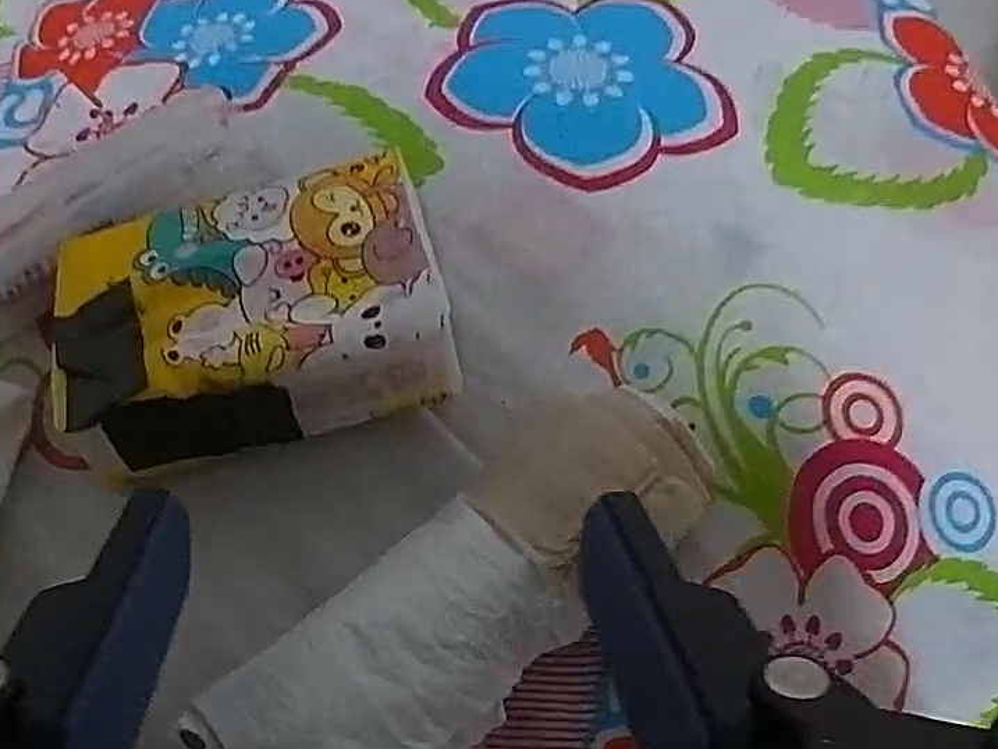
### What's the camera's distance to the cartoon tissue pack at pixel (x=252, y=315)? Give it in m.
Roughly 0.155 m.

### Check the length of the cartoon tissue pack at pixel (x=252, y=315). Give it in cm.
I'd say 7.5 cm.

